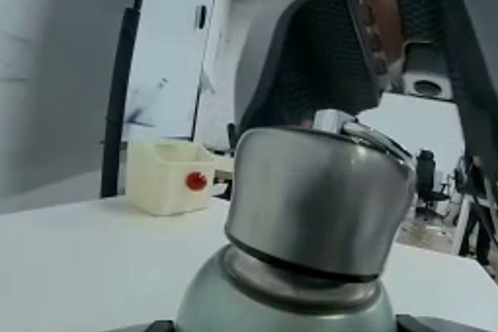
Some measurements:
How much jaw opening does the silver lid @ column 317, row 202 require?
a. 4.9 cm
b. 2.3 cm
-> a. 4.9 cm
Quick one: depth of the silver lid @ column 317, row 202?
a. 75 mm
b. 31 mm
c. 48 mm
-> a. 75 mm
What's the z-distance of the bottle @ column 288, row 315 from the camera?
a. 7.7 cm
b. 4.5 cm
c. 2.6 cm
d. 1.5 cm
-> a. 7.7 cm
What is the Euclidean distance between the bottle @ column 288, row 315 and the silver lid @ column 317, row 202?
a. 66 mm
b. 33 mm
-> b. 33 mm
